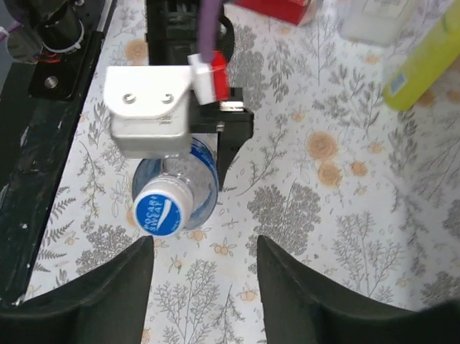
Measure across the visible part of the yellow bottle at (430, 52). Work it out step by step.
Real span ~ 4.1 cm
Endpoints: (419, 43), (448, 67)
Span in the image = sqrt((448 - 419)**2 + (67 - 43)**2) = 38 px
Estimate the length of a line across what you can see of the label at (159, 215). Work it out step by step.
Real span ~ 2.4 cm
Endpoints: (137, 204), (178, 225)
Span in the image = sqrt((178 - 137)**2 + (225 - 204)**2) = 46 px
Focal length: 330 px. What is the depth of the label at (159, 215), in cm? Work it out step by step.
Depth = focal length * real span / span in the image = 330 * 2.4 / 46 = 17.2 cm
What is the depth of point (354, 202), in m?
0.40
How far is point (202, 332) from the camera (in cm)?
37.2
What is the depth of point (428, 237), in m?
0.39
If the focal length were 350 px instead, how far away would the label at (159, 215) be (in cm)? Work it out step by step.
Depth = focal length * real span / span in the image = 350 * 2.4 / 46 = 18.3 cm
